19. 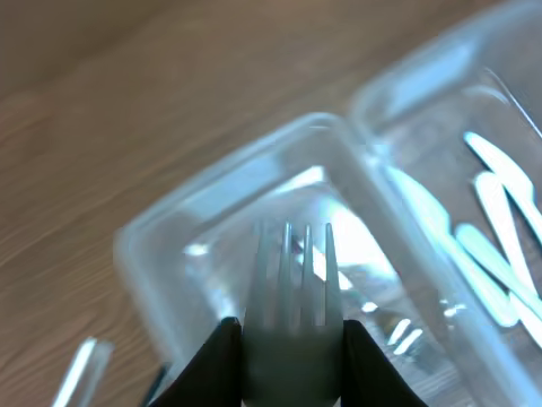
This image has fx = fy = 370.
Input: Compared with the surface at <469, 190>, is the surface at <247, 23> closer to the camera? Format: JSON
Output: {"result": false}
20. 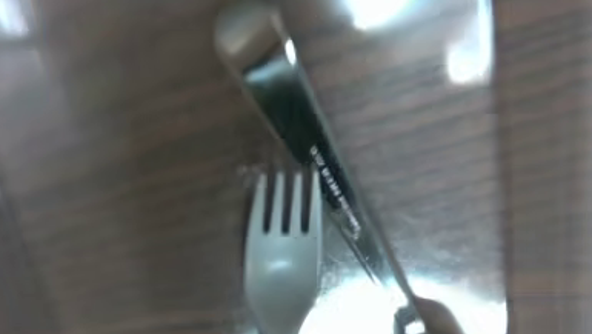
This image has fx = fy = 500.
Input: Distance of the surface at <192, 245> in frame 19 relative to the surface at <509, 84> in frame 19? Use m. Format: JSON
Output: {"result_m": 0.351}
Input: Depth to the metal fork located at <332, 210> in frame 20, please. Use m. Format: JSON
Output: {"result_m": 0.164}
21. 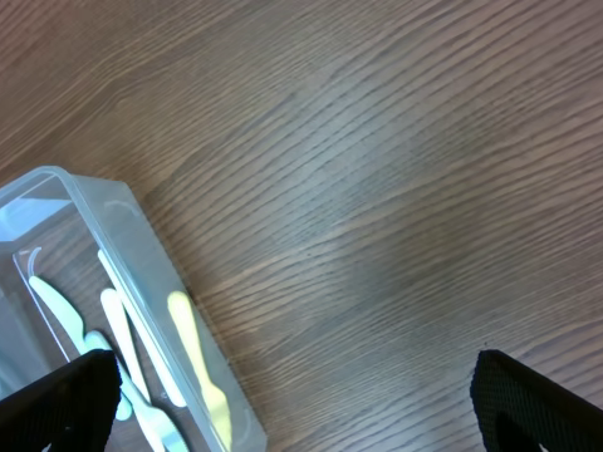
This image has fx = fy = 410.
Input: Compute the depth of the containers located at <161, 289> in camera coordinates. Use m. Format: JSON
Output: {"result_m": 0.360}
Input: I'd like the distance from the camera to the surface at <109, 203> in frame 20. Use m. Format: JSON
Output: {"result_m": 0.164}
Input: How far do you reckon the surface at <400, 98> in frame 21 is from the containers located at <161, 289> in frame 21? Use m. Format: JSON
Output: {"result_m": 0.266}
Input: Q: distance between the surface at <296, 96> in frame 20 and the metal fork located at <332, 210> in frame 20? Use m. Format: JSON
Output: {"result_m": 0.039}
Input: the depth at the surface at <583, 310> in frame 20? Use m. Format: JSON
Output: {"result_m": 0.175}
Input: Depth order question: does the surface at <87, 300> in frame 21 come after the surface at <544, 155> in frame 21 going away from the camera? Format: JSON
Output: {"result": true}
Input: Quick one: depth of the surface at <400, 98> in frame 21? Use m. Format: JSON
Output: {"result_m": 0.346}
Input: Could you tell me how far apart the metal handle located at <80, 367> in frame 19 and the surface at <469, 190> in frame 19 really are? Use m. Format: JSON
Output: {"result_m": 0.405}
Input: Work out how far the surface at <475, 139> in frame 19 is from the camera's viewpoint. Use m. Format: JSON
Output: {"result_m": 0.339}
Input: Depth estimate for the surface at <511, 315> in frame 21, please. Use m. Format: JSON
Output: {"result_m": 0.347}
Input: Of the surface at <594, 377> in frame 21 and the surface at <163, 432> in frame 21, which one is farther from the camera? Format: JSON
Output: {"result": "surface at <163, 432> in frame 21"}
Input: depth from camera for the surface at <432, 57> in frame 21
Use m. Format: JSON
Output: {"result_m": 0.339}
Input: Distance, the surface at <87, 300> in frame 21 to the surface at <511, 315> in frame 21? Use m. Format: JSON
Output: {"result_m": 0.402}
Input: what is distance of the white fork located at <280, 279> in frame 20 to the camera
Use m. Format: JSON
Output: {"result_m": 0.167}
